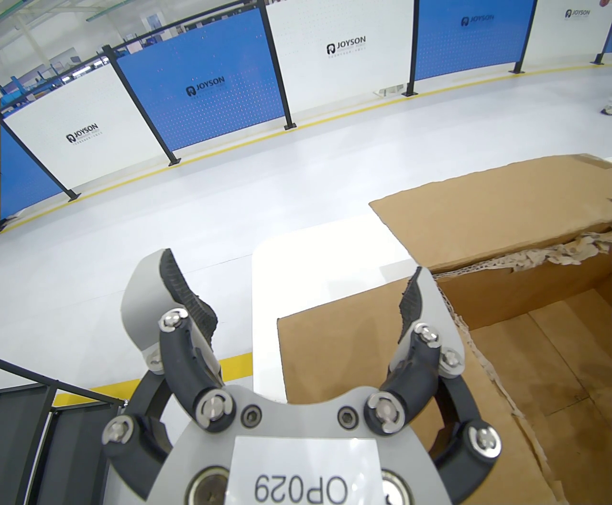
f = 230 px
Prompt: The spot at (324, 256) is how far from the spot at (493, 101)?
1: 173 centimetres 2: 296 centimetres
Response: 2

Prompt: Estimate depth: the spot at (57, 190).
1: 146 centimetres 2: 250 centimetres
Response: 2

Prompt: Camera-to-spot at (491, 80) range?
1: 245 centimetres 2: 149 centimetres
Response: 1

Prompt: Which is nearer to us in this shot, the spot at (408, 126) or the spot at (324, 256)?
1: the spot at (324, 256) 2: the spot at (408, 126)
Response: 1

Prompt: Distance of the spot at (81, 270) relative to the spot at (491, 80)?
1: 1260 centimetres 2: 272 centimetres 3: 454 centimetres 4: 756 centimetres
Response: 3

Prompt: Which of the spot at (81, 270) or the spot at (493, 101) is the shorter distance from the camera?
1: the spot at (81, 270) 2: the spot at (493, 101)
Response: 1

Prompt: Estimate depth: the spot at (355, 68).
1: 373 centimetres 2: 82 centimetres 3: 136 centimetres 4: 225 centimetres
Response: 4

